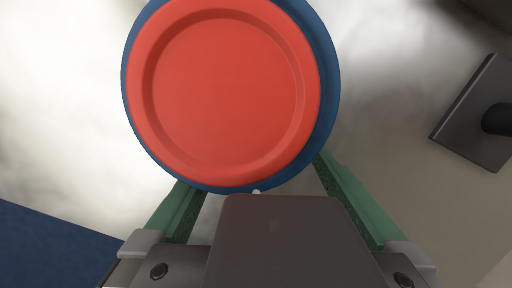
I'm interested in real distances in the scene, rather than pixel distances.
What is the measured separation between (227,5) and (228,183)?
0.050m

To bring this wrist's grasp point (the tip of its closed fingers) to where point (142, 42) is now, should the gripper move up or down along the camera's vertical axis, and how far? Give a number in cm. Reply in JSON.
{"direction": "up", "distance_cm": 3.3}

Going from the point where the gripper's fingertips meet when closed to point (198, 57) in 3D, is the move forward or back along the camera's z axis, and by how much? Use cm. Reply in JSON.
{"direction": "back", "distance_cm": 11.7}

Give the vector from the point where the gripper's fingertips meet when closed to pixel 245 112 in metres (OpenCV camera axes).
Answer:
(-0.013, -0.016, -0.112)

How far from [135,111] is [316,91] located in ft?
0.172

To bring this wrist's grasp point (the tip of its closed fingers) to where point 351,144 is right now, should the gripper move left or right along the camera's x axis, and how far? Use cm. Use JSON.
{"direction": "right", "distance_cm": 10.0}

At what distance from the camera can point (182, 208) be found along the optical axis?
0.089m

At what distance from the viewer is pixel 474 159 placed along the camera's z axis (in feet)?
0.702

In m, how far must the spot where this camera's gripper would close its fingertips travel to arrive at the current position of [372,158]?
0.138

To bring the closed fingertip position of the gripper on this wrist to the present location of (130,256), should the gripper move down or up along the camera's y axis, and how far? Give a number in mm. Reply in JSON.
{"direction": "down", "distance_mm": 33}

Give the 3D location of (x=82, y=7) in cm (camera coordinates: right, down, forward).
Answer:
(-16.0, -12.6, 17.0)

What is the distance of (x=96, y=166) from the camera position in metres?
0.210

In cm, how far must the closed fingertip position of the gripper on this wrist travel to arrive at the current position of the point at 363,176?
13.7

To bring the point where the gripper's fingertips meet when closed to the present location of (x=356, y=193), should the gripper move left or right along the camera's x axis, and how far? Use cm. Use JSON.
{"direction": "right", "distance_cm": 4.5}

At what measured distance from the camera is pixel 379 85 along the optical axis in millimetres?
197

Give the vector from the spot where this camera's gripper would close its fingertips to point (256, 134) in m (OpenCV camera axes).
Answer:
(-0.009, -0.009, -0.110)

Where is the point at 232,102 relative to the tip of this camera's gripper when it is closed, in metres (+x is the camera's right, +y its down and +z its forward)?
(-0.017, -0.019, -0.113)

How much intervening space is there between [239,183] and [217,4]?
0.050 meters

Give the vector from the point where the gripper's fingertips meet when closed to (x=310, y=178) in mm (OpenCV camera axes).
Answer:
(56, 35, 54)

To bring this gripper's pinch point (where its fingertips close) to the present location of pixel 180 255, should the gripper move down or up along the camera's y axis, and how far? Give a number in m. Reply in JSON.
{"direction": "down", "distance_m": 0.027}
